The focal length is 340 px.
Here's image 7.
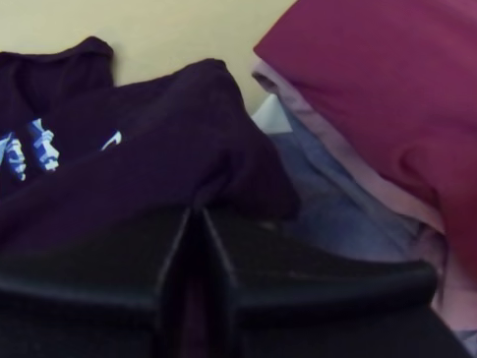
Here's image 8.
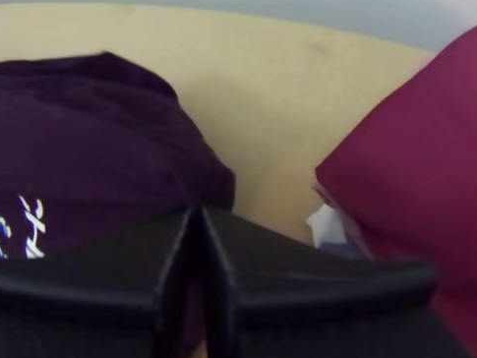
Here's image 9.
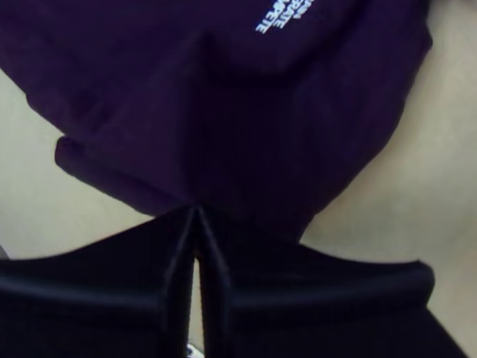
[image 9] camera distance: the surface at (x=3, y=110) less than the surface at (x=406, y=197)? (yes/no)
No

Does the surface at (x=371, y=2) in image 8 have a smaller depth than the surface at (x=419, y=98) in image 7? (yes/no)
No

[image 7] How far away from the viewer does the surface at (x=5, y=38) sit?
338 mm

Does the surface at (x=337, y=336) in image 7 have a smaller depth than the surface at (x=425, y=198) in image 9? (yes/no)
Yes

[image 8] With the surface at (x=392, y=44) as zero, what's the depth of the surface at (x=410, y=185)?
-214 mm

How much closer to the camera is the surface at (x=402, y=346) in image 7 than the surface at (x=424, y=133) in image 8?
142 mm

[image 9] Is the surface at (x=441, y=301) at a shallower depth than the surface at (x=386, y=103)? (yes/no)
No

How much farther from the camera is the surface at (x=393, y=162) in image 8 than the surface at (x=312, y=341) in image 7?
151 mm

